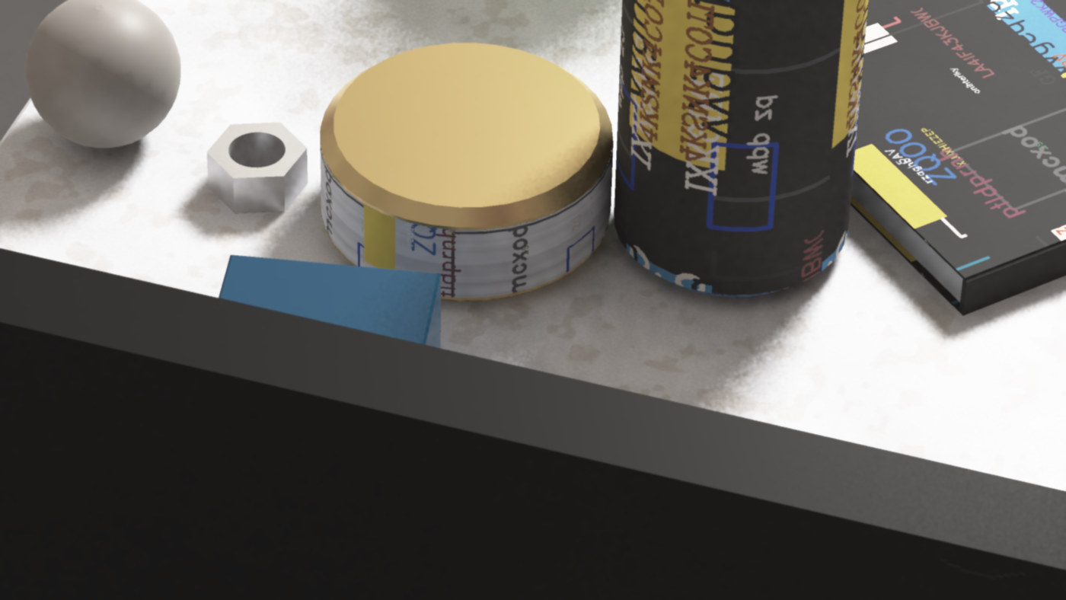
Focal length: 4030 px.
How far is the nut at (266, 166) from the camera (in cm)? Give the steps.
Real span ≈ 2.9 cm
Opposite edges: (207, 169), (306, 165)
Span in the image = √((306 - 207)² + (169 - 165)²) = 99 px
Depth = focal length · real span / span in the image = 4030 · 2.9 / 99 = 118.1 cm
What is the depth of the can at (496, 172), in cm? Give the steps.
Real span ≈ 8.4 cm
Opposite edges: (320, 172), (612, 172)
Span in the image = 612 - 320 = 292 px
Depth = focal length · real span / span in the image = 4030 · 8.4 / 292 = 115.9 cm
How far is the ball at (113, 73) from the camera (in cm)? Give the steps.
Real span ≈ 4.6 cm
Opposite edges: (25, 73), (180, 73)
Span in the image = 180 - 25 = 155 px
Depth = focal length · real span / span in the image = 4030 · 4.6 / 155 = 119.6 cm
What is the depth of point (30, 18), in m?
2.83
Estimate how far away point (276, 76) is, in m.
1.24
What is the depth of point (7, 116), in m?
2.74
